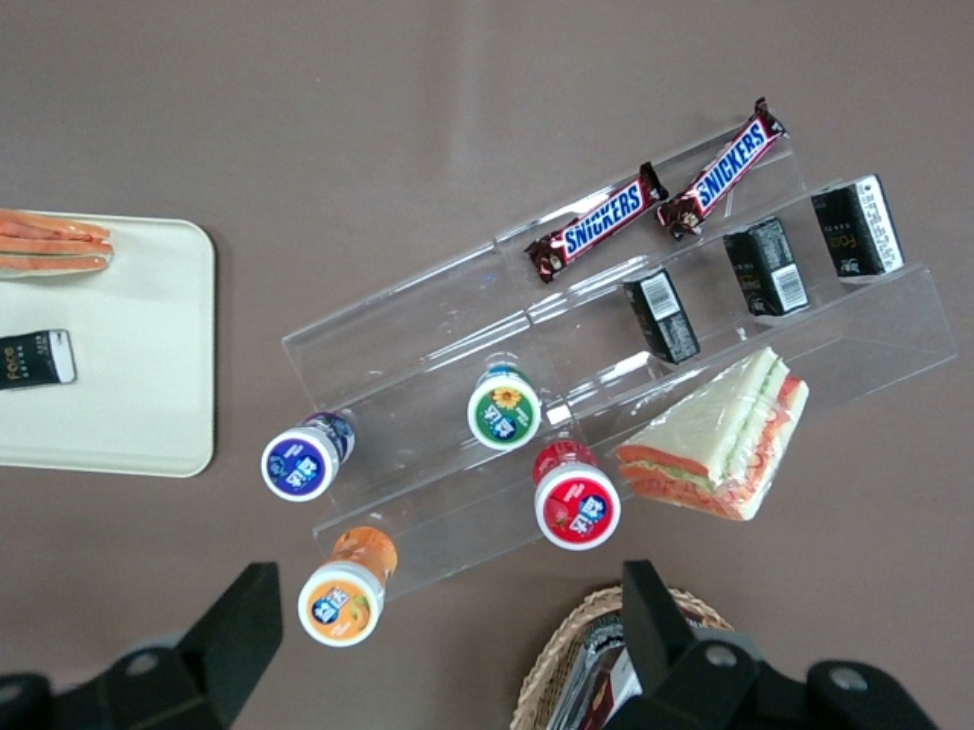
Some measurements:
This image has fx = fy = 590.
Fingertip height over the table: 18 inches.
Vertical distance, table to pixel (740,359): 6 inches.
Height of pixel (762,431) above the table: 8 inches.
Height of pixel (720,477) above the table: 10 inches.
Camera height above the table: 23 inches.
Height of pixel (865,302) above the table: 4 inches.
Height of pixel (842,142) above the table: 0 inches.
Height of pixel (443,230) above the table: 0 inches.
